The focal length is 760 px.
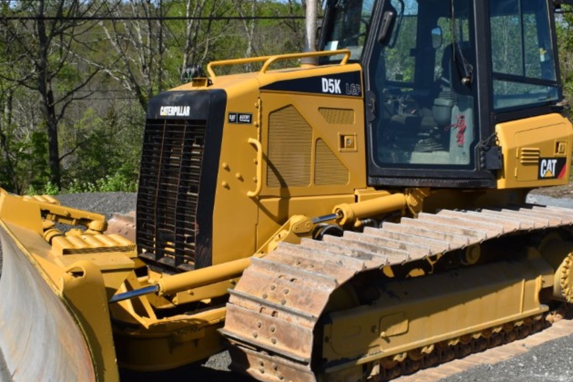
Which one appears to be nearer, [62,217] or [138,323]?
[138,323]

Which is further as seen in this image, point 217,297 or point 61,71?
point 61,71

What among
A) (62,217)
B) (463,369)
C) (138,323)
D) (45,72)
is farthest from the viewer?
(45,72)

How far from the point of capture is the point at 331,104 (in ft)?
16.6

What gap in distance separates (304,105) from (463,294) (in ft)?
5.61

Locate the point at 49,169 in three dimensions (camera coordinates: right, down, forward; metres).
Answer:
(-6.40, -0.58, 20.66)

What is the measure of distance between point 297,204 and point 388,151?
2.59ft

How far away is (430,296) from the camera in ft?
16.6

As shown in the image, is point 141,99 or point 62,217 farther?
point 141,99

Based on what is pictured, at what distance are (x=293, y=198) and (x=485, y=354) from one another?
6.16ft

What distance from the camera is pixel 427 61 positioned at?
538 cm

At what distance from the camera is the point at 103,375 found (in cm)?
351

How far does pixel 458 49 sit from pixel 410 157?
84 centimetres

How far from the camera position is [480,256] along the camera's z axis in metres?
5.73

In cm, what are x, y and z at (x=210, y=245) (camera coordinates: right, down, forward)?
(-47, 34, 472)

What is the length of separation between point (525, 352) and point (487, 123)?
1.70 meters

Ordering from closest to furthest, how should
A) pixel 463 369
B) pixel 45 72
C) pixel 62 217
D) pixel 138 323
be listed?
pixel 138 323 < pixel 463 369 < pixel 62 217 < pixel 45 72

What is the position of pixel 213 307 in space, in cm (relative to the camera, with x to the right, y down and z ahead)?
(-45, 73, 473)

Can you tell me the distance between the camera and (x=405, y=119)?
210 inches

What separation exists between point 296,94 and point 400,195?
110cm

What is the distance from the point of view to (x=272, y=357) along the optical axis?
13.6ft

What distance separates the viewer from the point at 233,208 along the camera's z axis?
4771 mm

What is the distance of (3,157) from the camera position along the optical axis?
2067 centimetres
